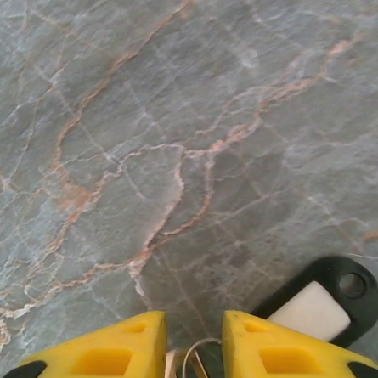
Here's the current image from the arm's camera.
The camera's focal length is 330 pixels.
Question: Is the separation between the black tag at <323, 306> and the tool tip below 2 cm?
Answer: no

